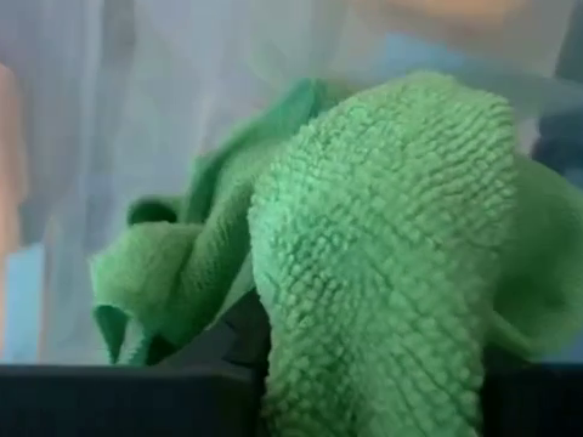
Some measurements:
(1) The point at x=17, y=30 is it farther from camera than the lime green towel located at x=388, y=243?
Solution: yes
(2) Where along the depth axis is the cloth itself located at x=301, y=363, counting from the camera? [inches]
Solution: 2.6 inches
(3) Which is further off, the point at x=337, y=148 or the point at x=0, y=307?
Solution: the point at x=0, y=307
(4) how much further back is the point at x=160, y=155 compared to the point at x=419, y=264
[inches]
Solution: 5.6 inches
